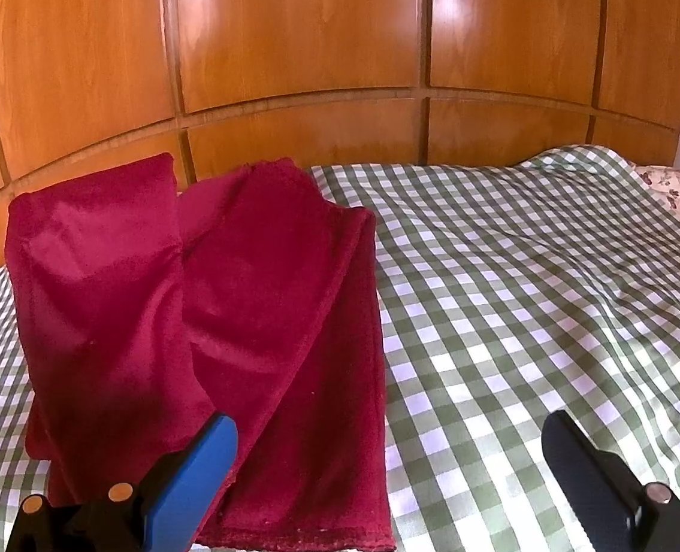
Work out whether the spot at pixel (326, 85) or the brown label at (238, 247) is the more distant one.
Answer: The camera can't see the brown label from here.
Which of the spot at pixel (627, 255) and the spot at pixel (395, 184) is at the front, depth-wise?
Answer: The spot at pixel (627, 255).
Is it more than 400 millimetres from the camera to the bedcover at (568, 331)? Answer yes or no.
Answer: No
